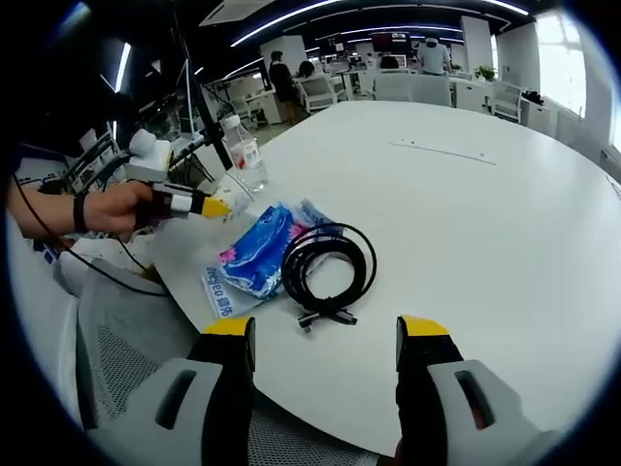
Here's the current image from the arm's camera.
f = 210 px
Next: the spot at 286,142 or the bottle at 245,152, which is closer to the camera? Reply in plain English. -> The bottle at 245,152 is in front.
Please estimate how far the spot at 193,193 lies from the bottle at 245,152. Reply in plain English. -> Somewhere around 6.3 inches.
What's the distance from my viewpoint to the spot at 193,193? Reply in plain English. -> The depth is 10.2 inches.
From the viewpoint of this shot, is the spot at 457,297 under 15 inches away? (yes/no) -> yes
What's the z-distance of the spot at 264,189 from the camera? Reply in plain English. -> Maybe 17.5 inches.
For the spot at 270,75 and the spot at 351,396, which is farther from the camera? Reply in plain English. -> Looks like the spot at 270,75.
